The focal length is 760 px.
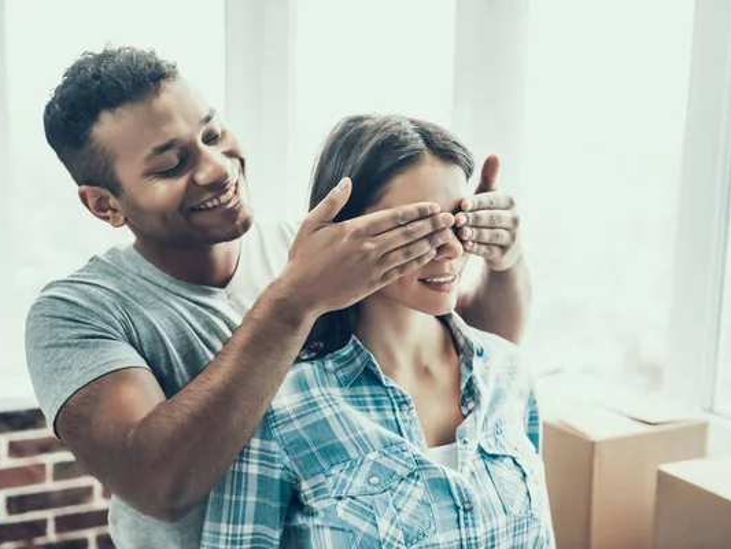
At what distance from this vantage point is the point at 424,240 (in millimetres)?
1070

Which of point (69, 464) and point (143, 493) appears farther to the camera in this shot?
point (69, 464)

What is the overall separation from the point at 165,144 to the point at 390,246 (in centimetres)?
54

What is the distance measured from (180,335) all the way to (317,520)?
0.44 metres

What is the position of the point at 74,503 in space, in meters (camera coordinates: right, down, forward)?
(-0.82, 0.64, 2.15)

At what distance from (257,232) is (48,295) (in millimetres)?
495

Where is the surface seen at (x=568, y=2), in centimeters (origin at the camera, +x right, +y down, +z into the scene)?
(62, -83, 231)

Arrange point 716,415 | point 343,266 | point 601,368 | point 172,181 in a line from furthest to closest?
point 601,368, point 716,415, point 172,181, point 343,266

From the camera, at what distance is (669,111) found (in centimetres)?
198

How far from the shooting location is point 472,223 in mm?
1181

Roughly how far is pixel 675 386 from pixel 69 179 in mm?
1766

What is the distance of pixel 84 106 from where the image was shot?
4.43 feet

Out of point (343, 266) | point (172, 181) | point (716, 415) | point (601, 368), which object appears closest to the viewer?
point (343, 266)

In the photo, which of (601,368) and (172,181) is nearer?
(172,181)

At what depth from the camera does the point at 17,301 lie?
2.18m

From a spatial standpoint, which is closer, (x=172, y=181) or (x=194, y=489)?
(x=194, y=489)

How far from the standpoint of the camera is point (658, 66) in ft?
6.58

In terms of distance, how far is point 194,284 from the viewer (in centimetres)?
143

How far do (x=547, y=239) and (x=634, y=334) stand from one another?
17.6 inches

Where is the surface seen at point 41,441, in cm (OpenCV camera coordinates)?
(-89, 46, 210)

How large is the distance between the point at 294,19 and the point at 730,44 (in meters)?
1.25

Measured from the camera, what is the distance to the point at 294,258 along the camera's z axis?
3.60ft

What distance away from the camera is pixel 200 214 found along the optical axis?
1397mm
